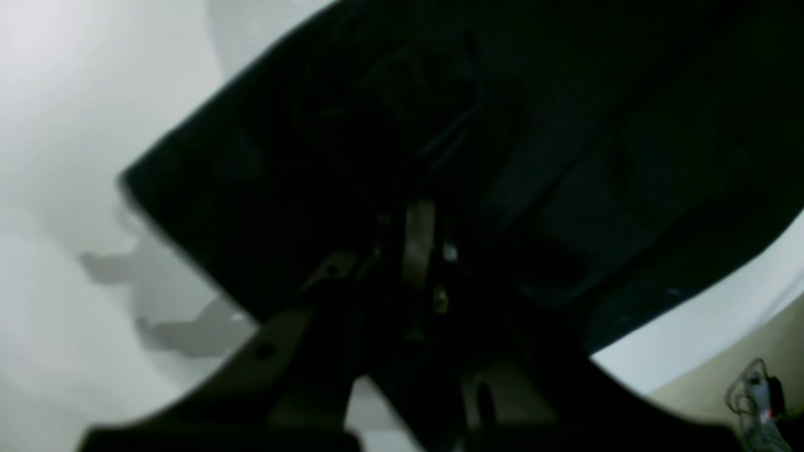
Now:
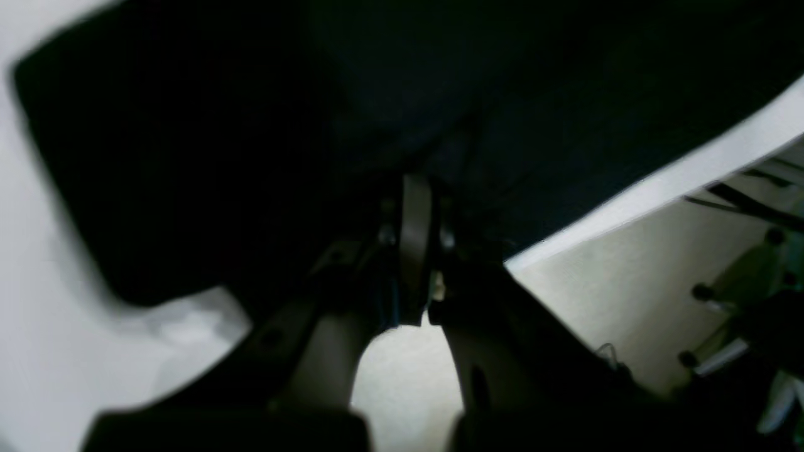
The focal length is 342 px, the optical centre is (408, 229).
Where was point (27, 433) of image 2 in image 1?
out of view
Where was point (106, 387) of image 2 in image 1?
out of view
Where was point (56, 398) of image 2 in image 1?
out of view
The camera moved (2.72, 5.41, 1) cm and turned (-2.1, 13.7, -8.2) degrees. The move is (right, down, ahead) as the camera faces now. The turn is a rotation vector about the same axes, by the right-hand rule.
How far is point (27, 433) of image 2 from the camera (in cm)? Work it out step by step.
In image 1: out of view, so can't triangulate
Estimated depth ≈ 18.4 cm
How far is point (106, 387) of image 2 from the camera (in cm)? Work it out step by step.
In image 1: out of view, so can't triangulate
Estimated depth ≈ 18.0 cm
